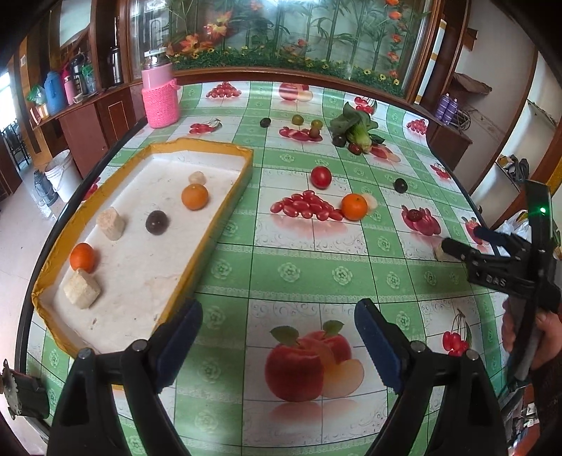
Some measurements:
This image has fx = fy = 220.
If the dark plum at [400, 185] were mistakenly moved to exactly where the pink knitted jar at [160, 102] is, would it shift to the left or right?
left
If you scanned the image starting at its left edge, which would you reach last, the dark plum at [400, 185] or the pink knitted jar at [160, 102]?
the dark plum
